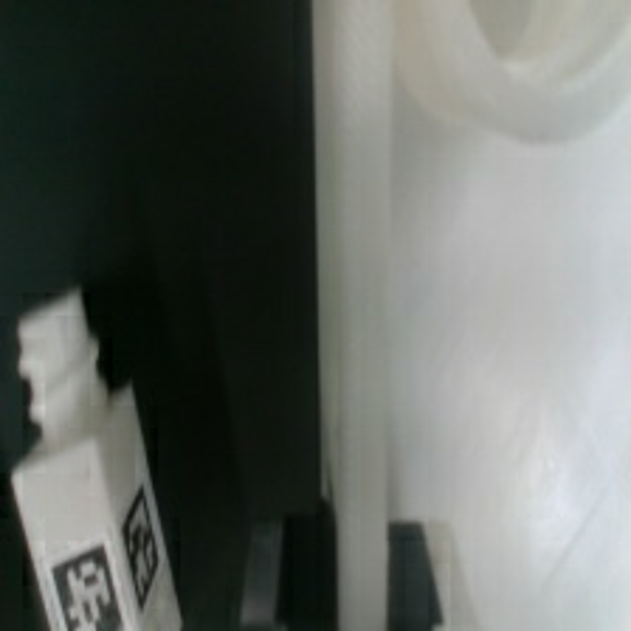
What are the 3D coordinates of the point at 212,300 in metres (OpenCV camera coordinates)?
(-0.042, -0.002, 0.173)

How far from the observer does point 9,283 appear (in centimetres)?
17.1

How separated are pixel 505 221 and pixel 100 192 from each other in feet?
0.468

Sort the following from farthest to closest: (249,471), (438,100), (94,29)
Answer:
(249,471), (94,29), (438,100)

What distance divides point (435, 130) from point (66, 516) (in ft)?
0.453

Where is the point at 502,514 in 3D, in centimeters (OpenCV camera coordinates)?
(6.1, 3.8, 15.0)

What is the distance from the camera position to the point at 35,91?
162 mm

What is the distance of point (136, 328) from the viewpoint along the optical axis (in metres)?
0.174

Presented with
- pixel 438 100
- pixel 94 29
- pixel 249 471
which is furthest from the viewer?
pixel 249 471

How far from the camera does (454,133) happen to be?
0.134 metres

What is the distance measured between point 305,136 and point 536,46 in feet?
0.244

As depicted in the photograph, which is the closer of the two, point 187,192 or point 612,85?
point 612,85

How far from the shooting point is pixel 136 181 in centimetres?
16.6

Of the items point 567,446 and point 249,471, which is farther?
point 249,471

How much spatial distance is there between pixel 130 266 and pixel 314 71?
0.081 metres

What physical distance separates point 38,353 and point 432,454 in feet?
0.431

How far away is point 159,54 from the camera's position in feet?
0.526

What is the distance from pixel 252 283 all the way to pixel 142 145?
4.9 centimetres

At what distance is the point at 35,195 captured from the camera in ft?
0.546

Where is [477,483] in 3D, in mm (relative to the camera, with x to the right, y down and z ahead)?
(52, 32, 148)

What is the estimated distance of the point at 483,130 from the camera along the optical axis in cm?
13.4

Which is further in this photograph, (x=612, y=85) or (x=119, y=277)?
(x=119, y=277)

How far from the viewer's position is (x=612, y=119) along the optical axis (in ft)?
0.451
